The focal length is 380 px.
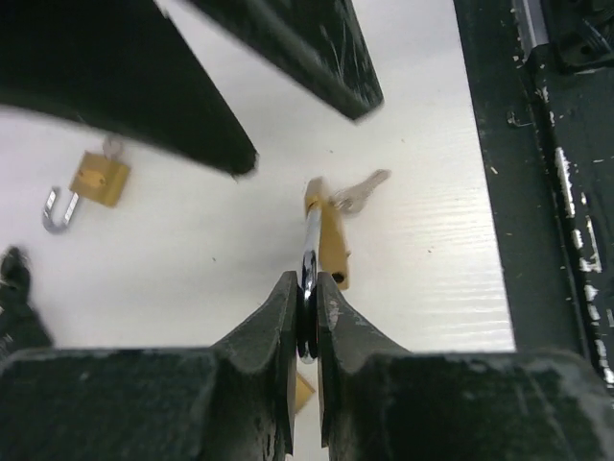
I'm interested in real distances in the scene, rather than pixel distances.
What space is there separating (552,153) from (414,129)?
9.4 cm

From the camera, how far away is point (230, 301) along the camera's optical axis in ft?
0.949

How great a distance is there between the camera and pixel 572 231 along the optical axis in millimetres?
237

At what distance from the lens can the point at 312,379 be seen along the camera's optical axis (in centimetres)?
26.3

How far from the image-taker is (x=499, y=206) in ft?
0.868

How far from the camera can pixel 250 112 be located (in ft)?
1.028

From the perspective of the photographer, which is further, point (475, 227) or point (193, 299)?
point (193, 299)

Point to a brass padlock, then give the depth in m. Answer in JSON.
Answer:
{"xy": [332, 248], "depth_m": 0.195}

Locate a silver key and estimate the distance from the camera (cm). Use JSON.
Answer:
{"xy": [361, 190], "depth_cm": 27.8}

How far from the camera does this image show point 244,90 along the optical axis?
12.55 inches

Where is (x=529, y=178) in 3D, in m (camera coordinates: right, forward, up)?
(0.155, 0.266, 0.037)

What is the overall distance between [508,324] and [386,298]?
7.9 centimetres

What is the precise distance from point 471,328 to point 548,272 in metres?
0.064

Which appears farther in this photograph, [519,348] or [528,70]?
[528,70]

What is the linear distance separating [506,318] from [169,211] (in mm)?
269

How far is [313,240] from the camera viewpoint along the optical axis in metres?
0.143

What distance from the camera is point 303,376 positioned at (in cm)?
26.4

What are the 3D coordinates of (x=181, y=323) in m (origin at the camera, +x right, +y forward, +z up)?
(-0.104, 0.297, -0.074)

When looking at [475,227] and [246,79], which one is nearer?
[475,227]
